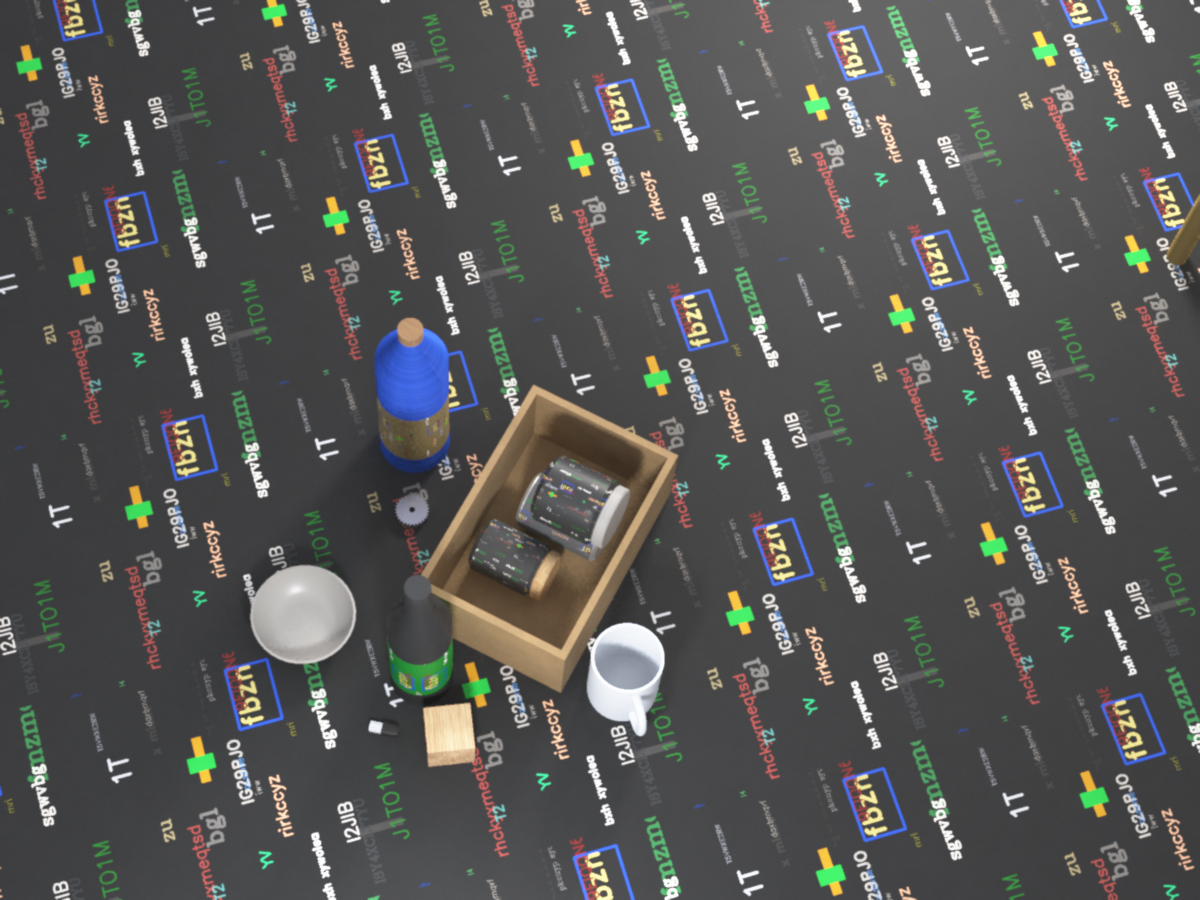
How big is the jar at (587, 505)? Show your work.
True span: about 10.6 cm
Endpoints: (539, 482), (619, 521)
Span in pixels = sqrt((619 - 539)^2 + (521 - 482)^2) = 89 px
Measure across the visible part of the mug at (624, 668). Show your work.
True span: about 12.0 cm
Endpoints: (612, 719), (636, 625)
Span in pixels = sqrt((636 - 612)^2 + (719 - 625)^2) = 97 px
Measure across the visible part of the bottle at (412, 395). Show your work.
True span: about 8.5 cm
Endpoints: (377, 395), (448, 395)
Span in pixels = 448 - 377 = 71 px
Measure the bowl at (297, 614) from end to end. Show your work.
True span: about 12.6 cm
Endpoints: (251, 614), (355, 614)
Span in pixels = 355 - 251 = 104 px
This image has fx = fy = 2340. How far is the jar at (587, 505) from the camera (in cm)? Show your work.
Distance = focal length * true span / span in pixels = 2340 * 10.6 / 89 = 278.7 cm
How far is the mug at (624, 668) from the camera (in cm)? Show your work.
Distance = focal length * true span / span in pixels = 2340 * 12.0 / 97 = 289.5 cm
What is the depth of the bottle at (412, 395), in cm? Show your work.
Distance = focal length * true span / span in pixels = 2340 * 8.5 / 71 = 280.1 cm
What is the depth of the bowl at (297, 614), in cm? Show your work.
Distance = focal length * true span / span in pixels = 2340 * 12.6 / 104 = 283.5 cm
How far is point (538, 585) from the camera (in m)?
2.849
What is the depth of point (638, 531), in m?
2.842
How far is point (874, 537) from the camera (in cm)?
296.4
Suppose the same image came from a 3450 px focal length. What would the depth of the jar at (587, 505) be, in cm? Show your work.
Distance = focal length * true span / span in pixels = 3450 * 10.6 / 89 = 410.9 cm
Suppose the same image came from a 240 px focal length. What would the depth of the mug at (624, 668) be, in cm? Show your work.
Distance = focal length * true span / span in pixels = 240 * 12.0 / 97 = 29.7 cm
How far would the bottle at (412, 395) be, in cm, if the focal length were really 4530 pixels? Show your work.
Distance = focal length * true span / span in pixels = 4530 * 8.5 / 71 = 542.3 cm
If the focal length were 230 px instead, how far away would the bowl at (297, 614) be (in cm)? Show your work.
Distance = focal length * true span / span in pixels = 230 * 12.6 / 104 = 27.9 cm
